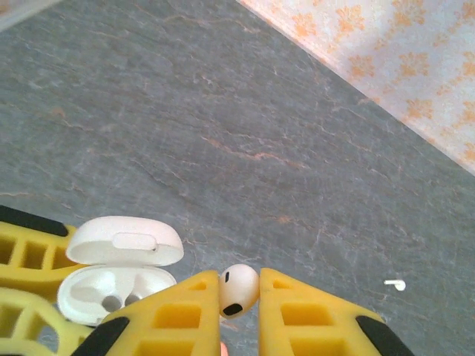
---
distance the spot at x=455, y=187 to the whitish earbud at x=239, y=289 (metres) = 0.642
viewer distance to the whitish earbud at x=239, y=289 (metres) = 0.084
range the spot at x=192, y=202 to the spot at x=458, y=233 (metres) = 0.482
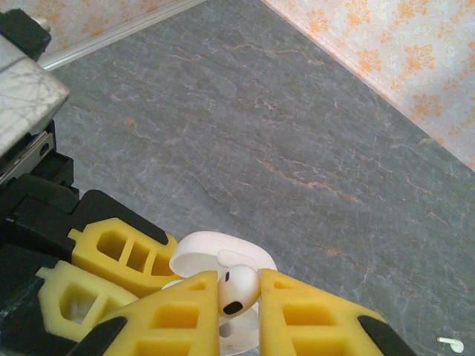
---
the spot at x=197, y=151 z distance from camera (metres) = 0.476
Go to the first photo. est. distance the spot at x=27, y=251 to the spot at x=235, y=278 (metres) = 0.087
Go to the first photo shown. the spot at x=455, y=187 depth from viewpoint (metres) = 0.567
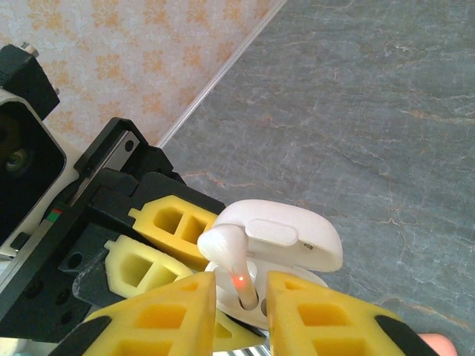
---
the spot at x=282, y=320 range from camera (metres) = 0.064
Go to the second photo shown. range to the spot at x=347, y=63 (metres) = 0.625
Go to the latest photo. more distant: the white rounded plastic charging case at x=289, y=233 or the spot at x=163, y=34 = spot at x=163, y=34
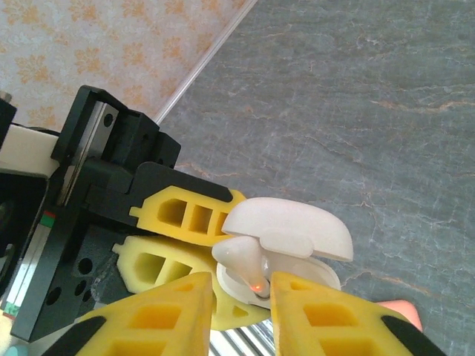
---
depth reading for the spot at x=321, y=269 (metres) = 0.106
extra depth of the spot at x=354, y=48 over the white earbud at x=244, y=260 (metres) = 0.414
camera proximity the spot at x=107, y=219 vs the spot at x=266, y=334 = spot at x=107, y=219
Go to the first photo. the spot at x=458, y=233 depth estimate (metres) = 0.524
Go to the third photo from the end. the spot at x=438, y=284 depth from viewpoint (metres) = 0.444
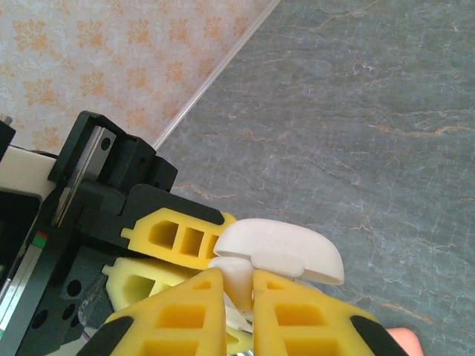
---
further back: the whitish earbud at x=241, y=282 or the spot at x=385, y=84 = spot at x=385, y=84
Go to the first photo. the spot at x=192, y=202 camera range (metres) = 0.430
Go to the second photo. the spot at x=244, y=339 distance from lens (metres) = 0.112
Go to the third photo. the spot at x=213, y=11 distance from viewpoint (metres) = 0.640
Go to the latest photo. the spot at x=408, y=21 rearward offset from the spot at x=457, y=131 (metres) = 0.103
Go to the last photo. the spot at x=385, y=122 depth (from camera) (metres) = 0.460
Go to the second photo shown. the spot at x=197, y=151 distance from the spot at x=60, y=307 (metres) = 0.396
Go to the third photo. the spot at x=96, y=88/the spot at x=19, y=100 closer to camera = spot at x=19, y=100
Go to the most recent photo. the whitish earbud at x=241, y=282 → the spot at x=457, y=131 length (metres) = 0.455
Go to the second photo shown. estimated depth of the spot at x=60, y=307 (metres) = 0.089
